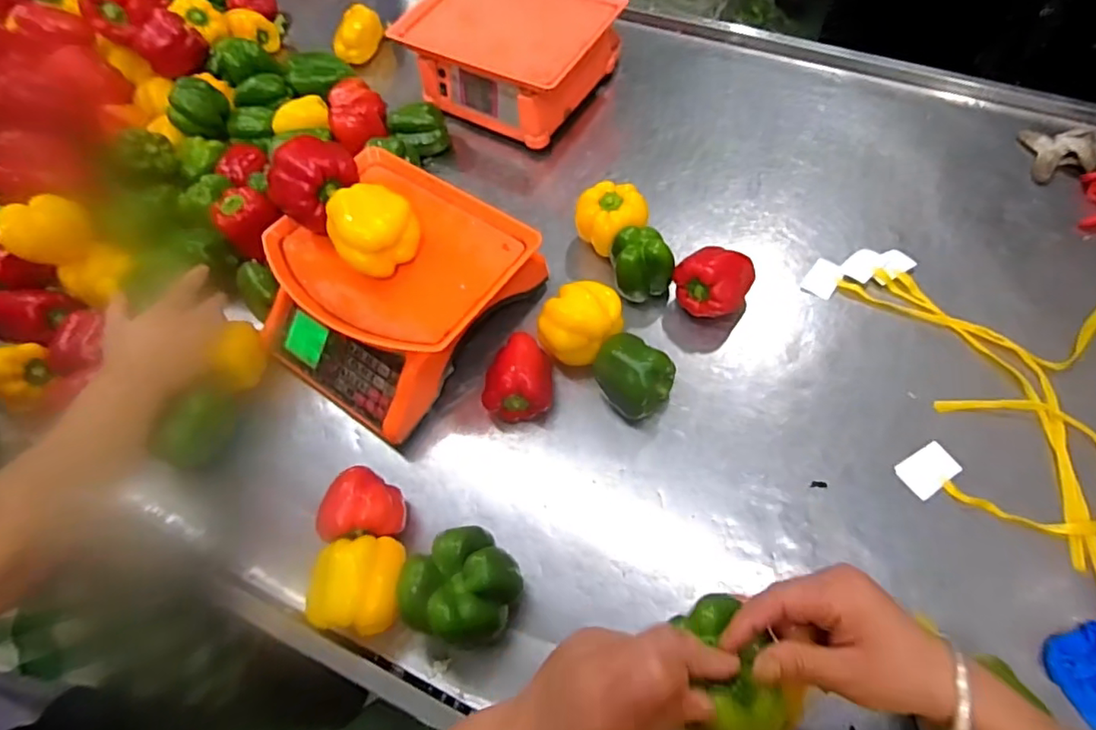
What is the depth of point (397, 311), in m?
0.657
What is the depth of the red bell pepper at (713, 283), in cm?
73.6
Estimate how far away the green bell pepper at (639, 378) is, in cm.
67.8
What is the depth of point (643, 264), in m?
0.722
